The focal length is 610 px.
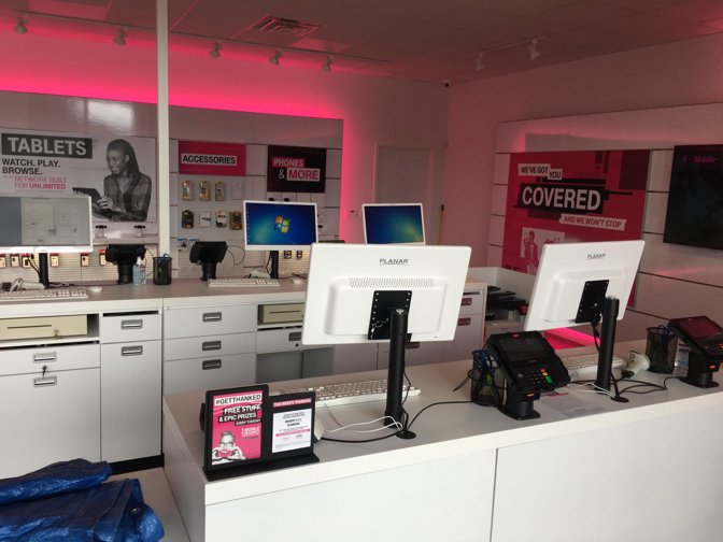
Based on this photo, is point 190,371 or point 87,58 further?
point 87,58

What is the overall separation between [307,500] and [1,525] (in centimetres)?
78

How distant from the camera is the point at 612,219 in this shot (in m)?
5.89

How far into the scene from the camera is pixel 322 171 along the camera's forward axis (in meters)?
7.22

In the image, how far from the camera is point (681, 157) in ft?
17.1

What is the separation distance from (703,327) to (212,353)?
2730mm

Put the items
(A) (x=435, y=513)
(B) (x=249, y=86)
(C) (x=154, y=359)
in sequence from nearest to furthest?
1. (A) (x=435, y=513)
2. (C) (x=154, y=359)
3. (B) (x=249, y=86)

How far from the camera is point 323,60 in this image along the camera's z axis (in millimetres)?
6992

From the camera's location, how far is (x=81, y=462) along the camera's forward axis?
66.5 inches

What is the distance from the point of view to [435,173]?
8586mm

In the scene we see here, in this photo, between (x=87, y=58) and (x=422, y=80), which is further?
(x=422, y=80)

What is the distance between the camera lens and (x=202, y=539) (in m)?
1.68

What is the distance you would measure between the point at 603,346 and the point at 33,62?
6.06m

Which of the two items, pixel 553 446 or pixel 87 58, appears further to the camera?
pixel 87 58

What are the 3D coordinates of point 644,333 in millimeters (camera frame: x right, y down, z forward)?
(2599, 577, 5594)

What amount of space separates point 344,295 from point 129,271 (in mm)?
2549

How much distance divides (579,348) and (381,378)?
1.29m

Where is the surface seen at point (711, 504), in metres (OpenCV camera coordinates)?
(1.59, 1.06, 2.77)

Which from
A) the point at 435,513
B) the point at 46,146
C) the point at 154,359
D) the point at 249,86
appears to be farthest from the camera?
the point at 249,86

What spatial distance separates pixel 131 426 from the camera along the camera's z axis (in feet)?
11.8

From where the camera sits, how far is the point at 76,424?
346 cm

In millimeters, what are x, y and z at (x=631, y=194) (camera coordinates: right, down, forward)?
(2517, -718, 5699)

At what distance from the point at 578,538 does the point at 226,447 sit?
4.85 feet
